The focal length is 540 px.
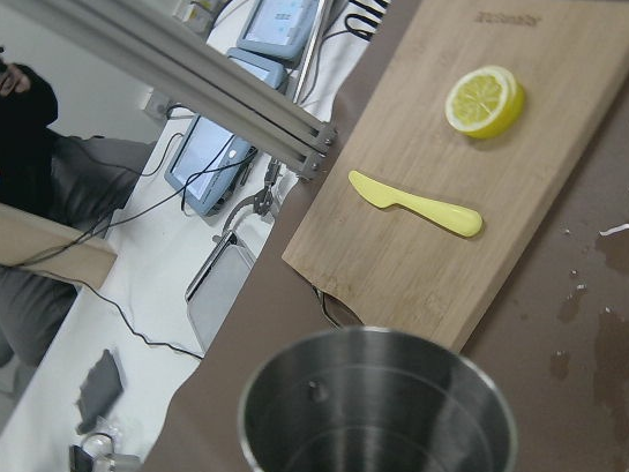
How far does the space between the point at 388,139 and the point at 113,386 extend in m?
0.712

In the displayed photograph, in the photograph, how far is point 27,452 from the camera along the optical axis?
3.768 feet

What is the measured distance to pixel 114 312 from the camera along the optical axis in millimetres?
1101

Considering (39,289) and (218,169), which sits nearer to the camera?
(218,169)

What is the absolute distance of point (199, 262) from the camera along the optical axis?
944 millimetres

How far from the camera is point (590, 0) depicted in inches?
17.95

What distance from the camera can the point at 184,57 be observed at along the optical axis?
1.642 ft

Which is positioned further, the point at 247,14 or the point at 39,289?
the point at 39,289

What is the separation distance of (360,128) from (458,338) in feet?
0.864

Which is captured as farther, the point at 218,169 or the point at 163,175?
the point at 163,175

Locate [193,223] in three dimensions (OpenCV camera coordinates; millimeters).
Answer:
(-227, -24, 1004)

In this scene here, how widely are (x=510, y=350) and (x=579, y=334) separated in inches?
2.01

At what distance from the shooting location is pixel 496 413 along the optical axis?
0.574 ft

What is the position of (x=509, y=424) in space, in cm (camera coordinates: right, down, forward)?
(6.1, 5.9, 16.7)

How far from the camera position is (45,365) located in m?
1.244

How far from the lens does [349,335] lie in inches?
7.99

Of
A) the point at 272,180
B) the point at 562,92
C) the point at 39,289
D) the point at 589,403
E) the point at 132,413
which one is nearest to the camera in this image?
the point at 589,403

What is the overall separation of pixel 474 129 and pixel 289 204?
256 mm

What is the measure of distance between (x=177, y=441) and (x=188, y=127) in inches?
25.26

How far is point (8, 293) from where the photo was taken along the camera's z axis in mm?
1338

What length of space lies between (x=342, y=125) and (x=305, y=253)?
16.0 centimetres

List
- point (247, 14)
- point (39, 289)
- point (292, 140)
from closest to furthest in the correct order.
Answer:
point (292, 140), point (247, 14), point (39, 289)

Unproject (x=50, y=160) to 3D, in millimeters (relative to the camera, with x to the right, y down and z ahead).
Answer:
(-686, -195, 1392)
